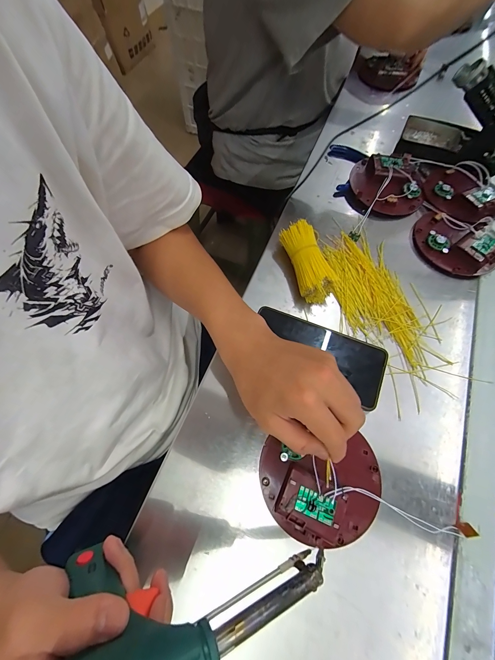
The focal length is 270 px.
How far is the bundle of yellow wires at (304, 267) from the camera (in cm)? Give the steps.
Endpoints: (292, 223), (324, 303)
Real span ≈ 11.6 cm
Apparent span = sqrt((324 - 292)^2 + (303 - 223)^2) = 86 px
Distance = focal length * real span / apparent span = 270 * 11.6 / 86 = 36.4 cm
